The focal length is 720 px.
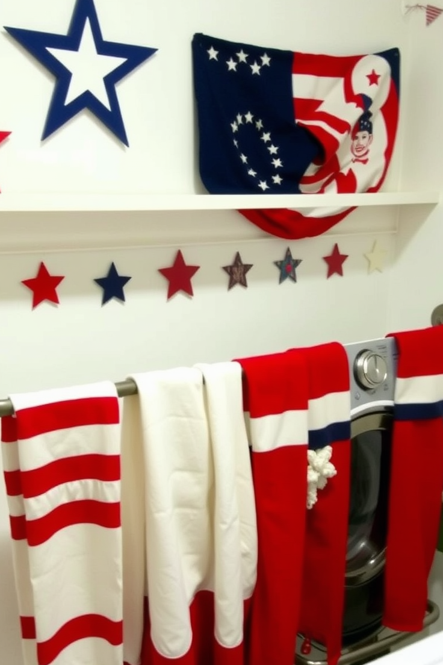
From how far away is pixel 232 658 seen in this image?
1.18m

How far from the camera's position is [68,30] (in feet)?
3.90

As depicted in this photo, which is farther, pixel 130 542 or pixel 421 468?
pixel 421 468

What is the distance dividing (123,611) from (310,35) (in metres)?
1.16

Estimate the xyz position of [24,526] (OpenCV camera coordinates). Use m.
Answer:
(-0.29, 0.29, 1.05)

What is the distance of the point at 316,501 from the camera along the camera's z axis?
1.30 metres

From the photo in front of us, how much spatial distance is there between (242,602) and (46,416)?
19.0 inches

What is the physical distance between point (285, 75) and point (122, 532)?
922mm

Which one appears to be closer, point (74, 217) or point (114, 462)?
point (114, 462)

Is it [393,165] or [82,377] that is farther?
[393,165]

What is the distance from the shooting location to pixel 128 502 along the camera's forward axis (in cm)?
115

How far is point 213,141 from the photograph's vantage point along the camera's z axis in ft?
4.42

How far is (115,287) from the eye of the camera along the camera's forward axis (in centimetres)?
131

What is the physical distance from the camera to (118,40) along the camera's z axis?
125 cm

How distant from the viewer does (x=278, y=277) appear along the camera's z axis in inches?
60.7

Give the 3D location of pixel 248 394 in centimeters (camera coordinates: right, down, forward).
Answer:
(4, 10, 117)

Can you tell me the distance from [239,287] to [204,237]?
13cm

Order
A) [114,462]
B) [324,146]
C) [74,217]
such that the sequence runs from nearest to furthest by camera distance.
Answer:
1. [114,462]
2. [74,217]
3. [324,146]

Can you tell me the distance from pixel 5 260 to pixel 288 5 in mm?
762

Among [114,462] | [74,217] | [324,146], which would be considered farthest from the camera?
[324,146]

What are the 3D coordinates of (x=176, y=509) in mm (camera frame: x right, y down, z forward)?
(-73, 286, 1155)

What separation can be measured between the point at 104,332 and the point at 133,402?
25 cm

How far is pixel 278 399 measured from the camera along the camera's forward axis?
1.19m
